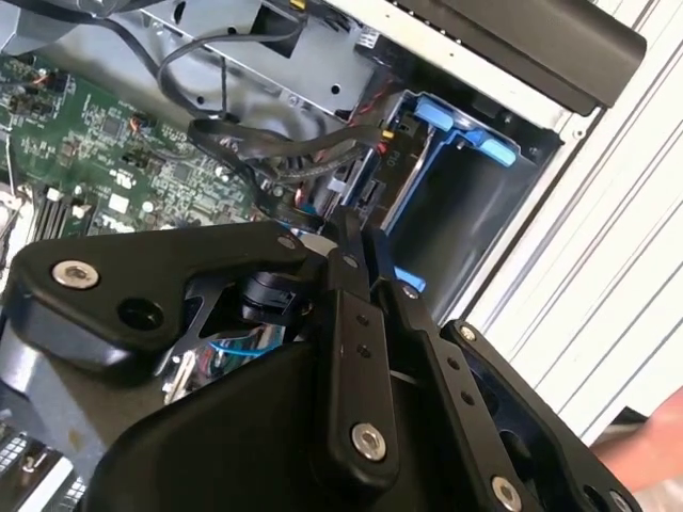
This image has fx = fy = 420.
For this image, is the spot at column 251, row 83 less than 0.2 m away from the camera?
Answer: No.
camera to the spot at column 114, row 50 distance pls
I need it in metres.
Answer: 0.309 m.
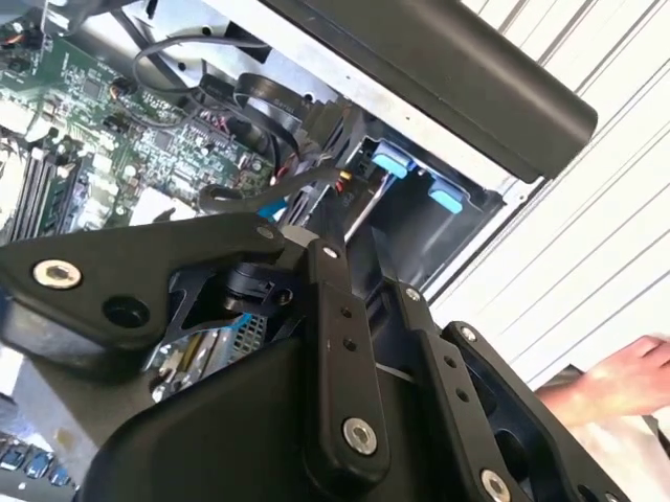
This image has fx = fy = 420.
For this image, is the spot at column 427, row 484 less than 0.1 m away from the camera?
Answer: Yes.
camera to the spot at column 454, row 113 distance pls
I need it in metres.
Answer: 0.162 m.
